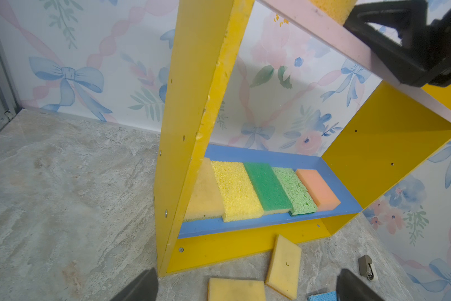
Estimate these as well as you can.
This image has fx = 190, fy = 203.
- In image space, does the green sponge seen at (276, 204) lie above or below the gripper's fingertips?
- above
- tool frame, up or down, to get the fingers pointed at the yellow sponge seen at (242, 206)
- down
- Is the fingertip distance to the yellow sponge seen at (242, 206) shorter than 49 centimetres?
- yes
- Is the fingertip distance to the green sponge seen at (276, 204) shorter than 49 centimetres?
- yes
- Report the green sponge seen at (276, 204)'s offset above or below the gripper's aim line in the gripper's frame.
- down 12.2 centimetres
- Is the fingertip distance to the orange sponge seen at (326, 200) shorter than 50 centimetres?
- yes
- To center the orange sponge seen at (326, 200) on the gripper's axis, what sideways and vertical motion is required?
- right 18.0 centimetres and down 14.9 centimetres
